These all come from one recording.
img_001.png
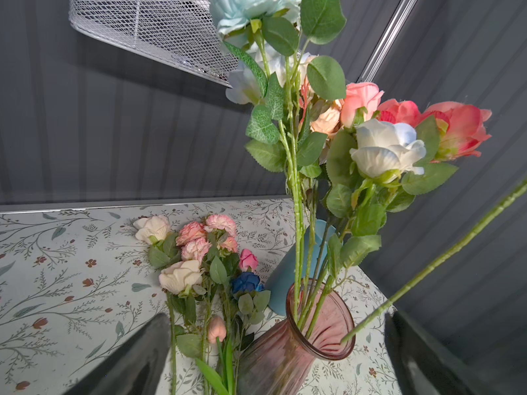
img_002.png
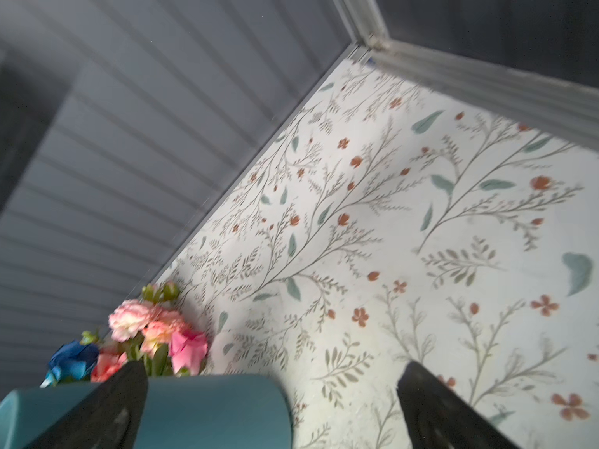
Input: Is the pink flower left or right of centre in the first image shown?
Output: Right
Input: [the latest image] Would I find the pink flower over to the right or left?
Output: Left
